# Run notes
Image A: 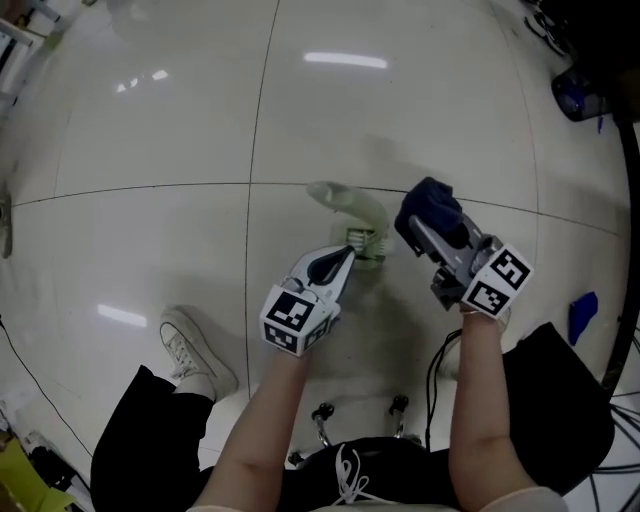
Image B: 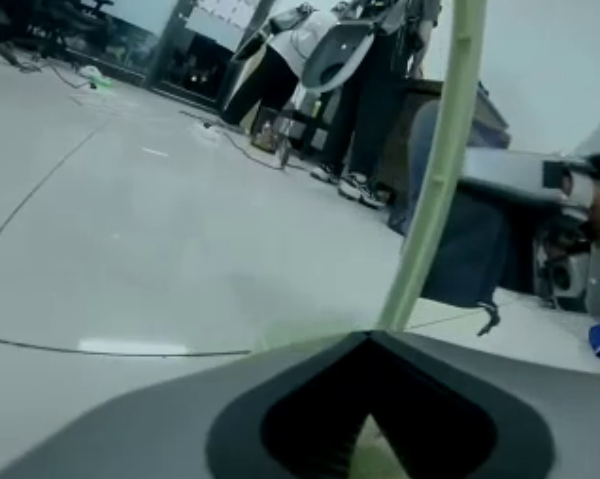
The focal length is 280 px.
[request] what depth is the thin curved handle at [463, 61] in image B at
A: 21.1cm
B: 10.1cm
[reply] B
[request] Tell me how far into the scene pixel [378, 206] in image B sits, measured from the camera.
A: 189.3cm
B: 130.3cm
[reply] B
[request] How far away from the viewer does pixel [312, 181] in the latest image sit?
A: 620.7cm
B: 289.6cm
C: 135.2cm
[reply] C
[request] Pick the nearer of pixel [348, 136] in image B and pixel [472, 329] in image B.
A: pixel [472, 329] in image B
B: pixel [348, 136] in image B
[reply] A
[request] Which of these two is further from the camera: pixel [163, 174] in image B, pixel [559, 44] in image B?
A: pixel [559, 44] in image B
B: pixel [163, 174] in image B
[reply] A
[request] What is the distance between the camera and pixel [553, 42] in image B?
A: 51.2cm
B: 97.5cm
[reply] B
